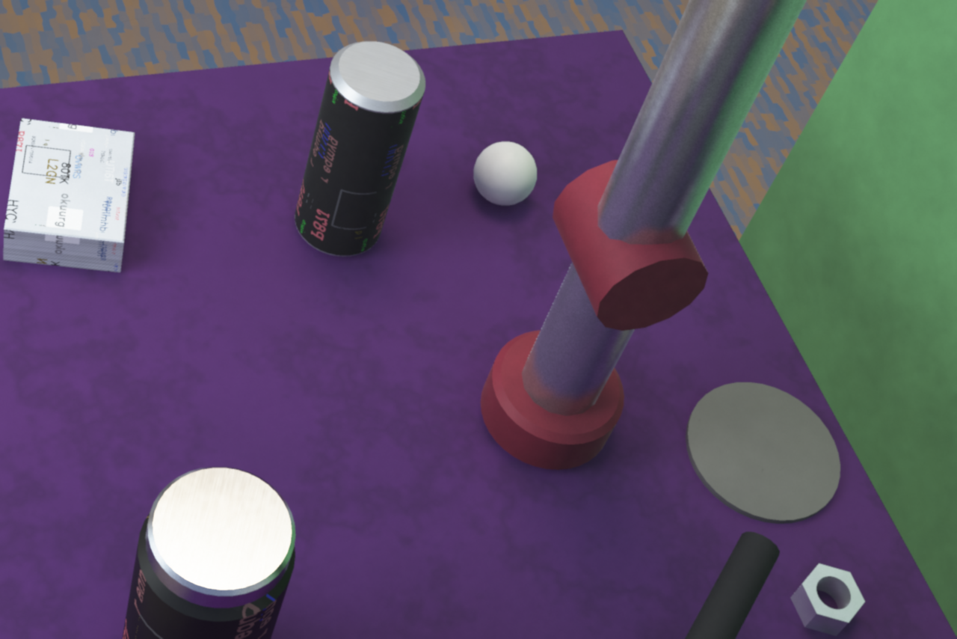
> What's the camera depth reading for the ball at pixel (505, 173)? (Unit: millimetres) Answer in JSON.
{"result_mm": 1015}
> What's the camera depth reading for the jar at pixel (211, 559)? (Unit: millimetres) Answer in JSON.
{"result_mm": 690}
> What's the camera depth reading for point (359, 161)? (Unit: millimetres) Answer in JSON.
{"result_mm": 917}
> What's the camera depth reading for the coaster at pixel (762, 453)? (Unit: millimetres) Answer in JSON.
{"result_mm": 973}
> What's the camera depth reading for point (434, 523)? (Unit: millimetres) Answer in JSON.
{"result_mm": 895}
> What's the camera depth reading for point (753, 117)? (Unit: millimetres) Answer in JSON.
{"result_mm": 2169}
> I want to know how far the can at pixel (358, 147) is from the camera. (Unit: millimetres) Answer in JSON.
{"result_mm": 908}
